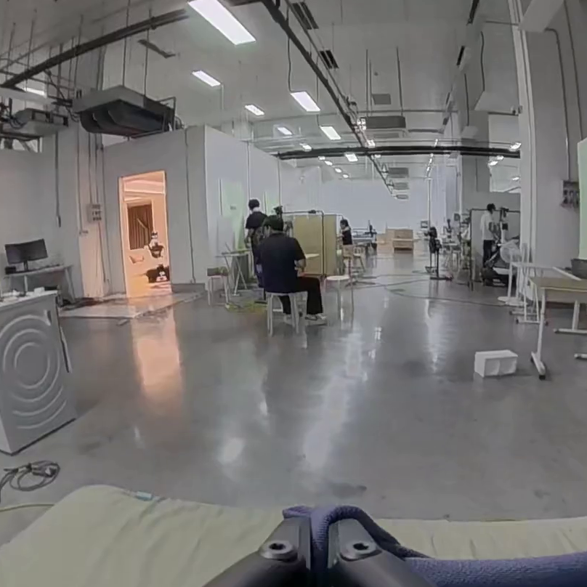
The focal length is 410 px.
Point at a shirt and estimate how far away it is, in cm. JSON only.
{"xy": [281, 253], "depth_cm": 407.5}
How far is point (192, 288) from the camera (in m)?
6.89
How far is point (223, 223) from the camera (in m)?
6.87
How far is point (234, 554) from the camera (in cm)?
77.3
